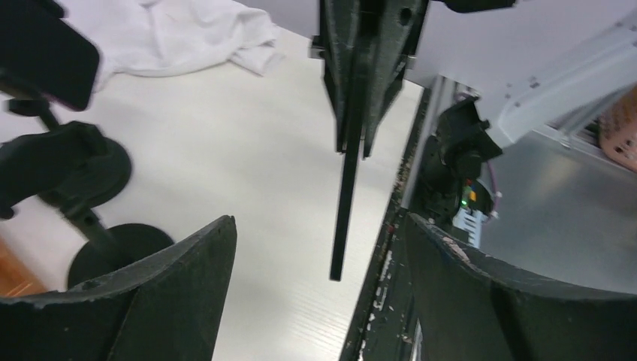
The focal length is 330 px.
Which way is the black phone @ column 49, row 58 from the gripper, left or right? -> Left.
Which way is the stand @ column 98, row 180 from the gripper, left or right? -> Left.
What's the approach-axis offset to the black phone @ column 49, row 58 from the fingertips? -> 17.0 centimetres.
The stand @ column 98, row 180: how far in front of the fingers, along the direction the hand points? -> 17.7 centimetres.
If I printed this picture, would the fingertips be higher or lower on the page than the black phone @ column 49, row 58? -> Lower.
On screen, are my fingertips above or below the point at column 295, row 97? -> Below.
